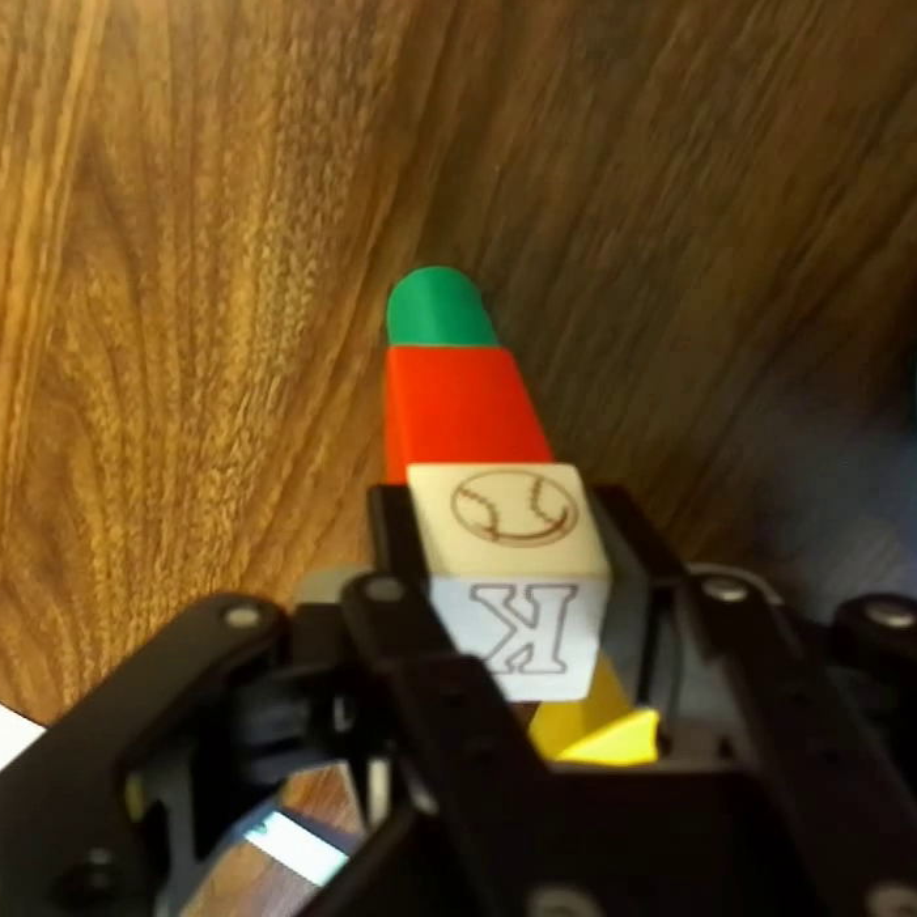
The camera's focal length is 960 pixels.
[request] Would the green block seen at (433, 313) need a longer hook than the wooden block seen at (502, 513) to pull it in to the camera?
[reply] Yes
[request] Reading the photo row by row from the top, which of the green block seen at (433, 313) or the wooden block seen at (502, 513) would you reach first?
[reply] The green block
